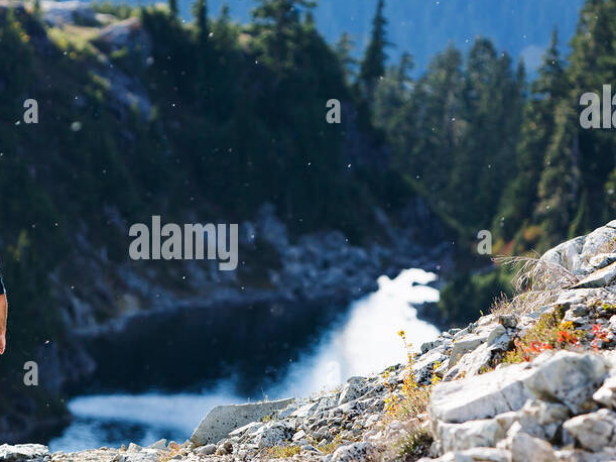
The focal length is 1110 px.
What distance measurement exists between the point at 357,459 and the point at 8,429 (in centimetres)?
5402

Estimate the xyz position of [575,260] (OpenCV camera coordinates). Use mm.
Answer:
(3158, 367, 13681)

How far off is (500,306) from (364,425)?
6.71 feet

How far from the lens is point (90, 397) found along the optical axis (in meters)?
69.5

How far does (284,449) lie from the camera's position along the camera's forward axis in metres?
11.9

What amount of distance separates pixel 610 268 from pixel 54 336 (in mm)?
65747

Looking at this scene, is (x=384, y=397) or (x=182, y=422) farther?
(x=182, y=422)

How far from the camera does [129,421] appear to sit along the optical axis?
203 ft

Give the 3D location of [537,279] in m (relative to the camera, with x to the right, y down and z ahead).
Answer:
(2.58, 0.56, 12.94)

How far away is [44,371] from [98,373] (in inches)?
282

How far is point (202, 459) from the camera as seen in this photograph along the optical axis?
12495 mm

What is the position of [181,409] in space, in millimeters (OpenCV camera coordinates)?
(-7438, 10532, 64982)

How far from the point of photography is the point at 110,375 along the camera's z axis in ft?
250

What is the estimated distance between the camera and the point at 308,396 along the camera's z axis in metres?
14.4

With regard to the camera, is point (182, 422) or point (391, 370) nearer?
point (391, 370)

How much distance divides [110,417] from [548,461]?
58750 millimetres

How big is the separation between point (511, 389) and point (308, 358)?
6997 cm

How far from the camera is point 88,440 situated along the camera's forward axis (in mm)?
57889

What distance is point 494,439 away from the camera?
286 inches

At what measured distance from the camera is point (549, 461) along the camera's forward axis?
6.84 meters
